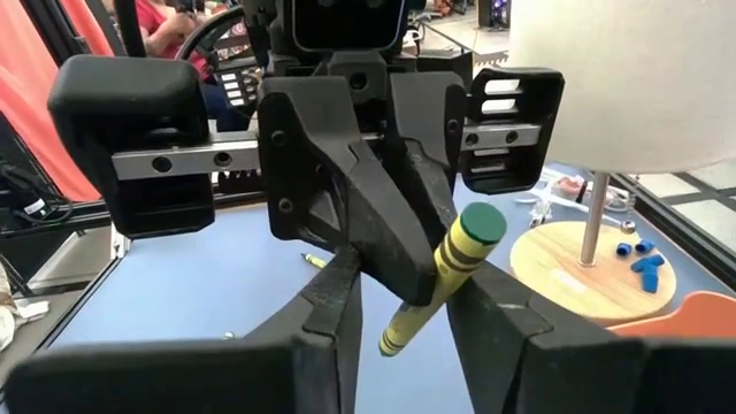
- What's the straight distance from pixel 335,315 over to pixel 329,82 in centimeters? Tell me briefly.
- Roughly 8.0 cm.
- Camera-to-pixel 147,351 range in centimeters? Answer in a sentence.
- It's about 3.5 cm away.
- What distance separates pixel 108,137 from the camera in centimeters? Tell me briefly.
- Maybe 12.2 cm.
